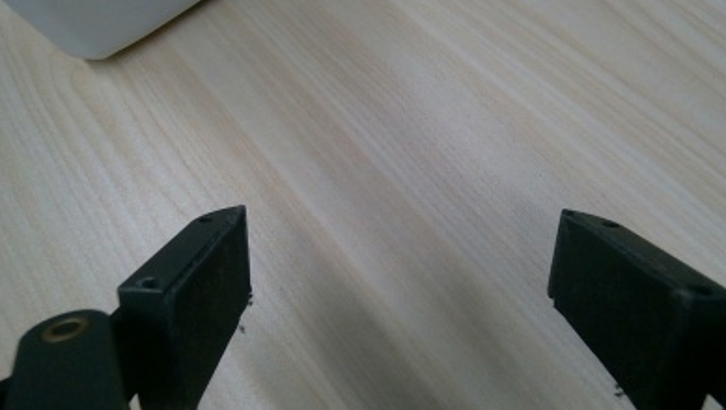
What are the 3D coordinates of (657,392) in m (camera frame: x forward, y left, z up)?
(0.067, -0.048, -0.031)

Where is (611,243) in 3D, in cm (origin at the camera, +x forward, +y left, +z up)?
(7.7, -4.7, -0.7)

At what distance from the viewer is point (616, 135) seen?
5.76 inches

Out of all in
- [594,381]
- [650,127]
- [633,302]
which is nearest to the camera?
[633,302]

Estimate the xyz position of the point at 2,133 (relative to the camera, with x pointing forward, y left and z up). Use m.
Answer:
(0.151, 0.137, 0.027)

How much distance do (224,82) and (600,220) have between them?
5.34 inches

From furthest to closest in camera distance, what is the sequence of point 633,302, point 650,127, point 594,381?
point 650,127 > point 594,381 > point 633,302

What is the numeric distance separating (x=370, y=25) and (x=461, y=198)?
8.1cm

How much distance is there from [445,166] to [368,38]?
2.45 inches

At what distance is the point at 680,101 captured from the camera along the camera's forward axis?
150mm

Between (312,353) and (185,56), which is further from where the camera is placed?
(185,56)

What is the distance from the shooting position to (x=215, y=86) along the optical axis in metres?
0.156

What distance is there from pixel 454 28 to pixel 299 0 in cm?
6.5

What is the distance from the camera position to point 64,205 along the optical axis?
14.2 centimetres

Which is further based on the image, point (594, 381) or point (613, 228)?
point (594, 381)

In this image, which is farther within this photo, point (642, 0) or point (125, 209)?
point (642, 0)

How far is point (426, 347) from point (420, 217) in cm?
4.2

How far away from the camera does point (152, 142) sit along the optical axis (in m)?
0.149

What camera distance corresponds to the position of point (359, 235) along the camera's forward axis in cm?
13.7

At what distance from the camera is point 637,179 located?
14.1 cm

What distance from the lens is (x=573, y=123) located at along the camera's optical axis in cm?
14.8

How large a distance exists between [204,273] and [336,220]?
0.069m

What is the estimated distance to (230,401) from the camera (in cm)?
12.2
